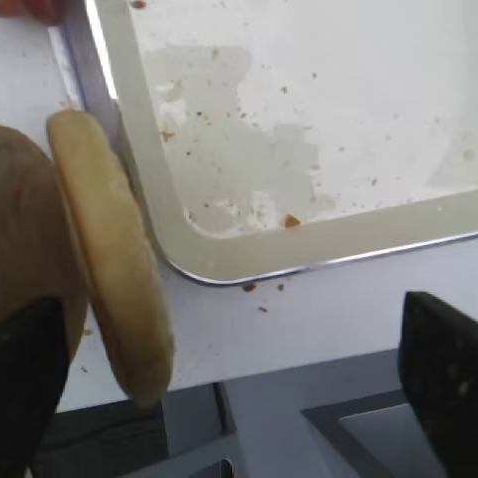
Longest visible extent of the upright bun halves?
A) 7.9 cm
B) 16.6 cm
A
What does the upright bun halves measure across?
1.7 cm.
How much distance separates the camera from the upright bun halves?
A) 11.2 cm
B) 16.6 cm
A
